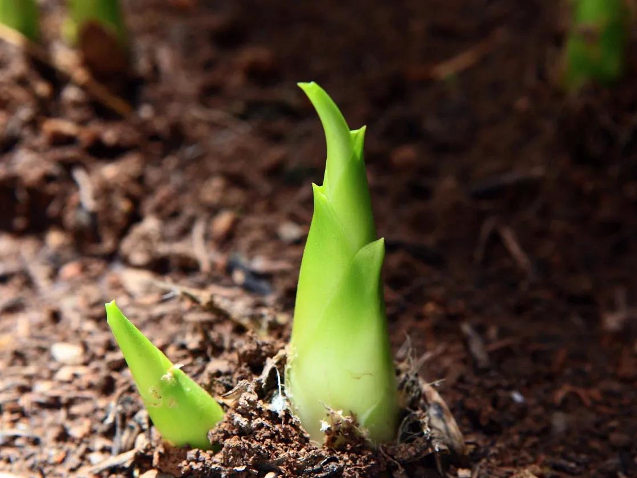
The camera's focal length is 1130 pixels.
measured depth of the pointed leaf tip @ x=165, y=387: 29 centimetres
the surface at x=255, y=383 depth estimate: 32 centimetres
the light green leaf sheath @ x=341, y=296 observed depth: 29 centimetres
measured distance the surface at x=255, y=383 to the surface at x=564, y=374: 11 centimetres
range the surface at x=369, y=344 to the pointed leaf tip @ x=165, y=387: 5 centimetres
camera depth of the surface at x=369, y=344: 30 centimetres
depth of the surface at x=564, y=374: 38 centimetres
